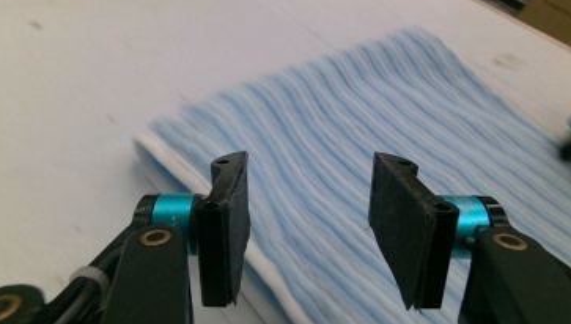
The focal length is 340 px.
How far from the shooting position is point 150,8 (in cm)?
26.3

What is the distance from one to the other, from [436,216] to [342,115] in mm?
166

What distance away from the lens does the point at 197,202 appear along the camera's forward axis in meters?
0.075

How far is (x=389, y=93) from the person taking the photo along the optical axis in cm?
26.5

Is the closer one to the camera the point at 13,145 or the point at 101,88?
the point at 13,145

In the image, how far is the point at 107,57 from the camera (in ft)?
0.695

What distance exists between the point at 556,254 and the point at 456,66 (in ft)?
0.592

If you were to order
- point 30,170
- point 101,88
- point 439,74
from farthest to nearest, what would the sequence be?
1. point 439,74
2. point 101,88
3. point 30,170

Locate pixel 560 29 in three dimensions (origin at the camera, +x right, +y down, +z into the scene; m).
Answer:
(1.815, -0.877, 2.288)

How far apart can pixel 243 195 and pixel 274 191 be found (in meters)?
0.084

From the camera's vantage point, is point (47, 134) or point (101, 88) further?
point (101, 88)

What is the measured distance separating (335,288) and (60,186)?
127 mm

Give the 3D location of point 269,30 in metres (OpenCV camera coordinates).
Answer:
(-0.013, -0.110, 0.286)

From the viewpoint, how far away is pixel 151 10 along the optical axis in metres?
0.263

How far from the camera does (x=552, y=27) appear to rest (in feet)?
7.635

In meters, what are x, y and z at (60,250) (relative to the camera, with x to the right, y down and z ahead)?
(-0.087, 0.034, 0.128)

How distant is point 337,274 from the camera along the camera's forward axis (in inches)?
5.93

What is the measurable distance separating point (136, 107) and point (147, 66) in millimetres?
41

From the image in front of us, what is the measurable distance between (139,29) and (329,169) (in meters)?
0.170

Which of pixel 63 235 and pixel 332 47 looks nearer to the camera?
pixel 63 235

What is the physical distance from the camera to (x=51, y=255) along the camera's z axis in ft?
0.414

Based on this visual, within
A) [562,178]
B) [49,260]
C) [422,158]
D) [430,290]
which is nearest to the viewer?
[430,290]

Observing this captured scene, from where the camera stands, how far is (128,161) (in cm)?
16.4
